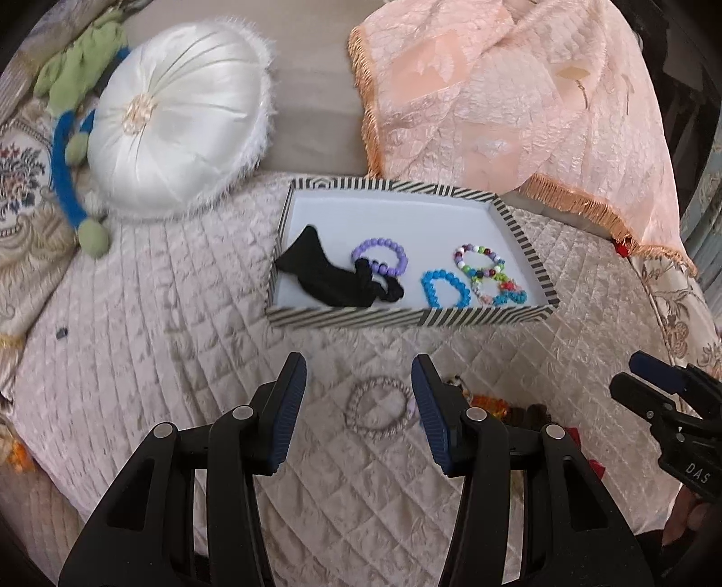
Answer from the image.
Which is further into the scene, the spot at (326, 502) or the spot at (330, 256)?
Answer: The spot at (330, 256)
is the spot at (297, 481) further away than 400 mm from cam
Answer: No
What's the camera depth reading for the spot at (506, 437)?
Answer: About 63 mm
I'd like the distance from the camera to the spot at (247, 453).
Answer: About 64 mm
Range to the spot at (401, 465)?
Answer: About 191 mm
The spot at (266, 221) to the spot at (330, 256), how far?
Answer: About 121 mm
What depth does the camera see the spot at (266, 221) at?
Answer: About 367 mm
